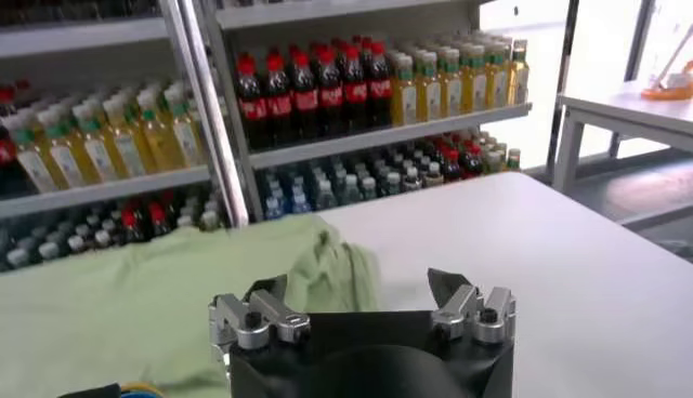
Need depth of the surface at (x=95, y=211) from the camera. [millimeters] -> I'd estimate 1105 mm.
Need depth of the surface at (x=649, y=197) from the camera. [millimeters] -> I'd estimate 1881 mm.
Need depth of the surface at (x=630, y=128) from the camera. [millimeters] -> I'd estimate 790 mm.
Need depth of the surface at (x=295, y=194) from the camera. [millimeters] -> I'd estimate 1106 mm.
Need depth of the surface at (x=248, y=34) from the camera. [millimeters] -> I'd estimate 1153 mm.
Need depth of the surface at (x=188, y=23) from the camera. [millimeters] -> I'd estimate 739 mm.
